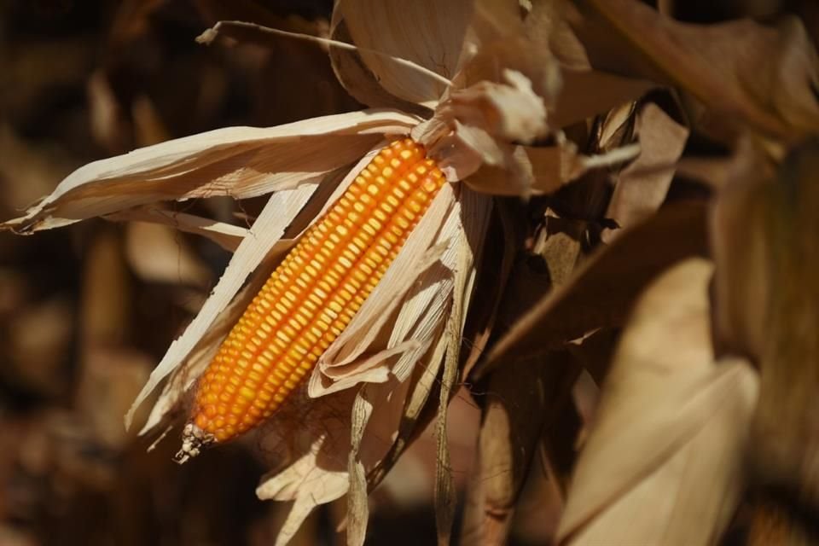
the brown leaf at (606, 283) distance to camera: 57 centimeters
